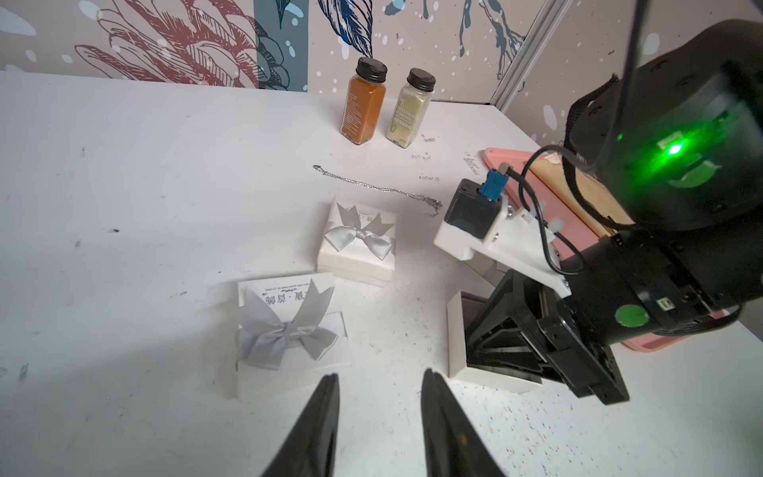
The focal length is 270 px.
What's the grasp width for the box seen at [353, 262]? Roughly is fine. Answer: About 3 inches.
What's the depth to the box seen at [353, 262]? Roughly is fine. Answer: About 10 inches.
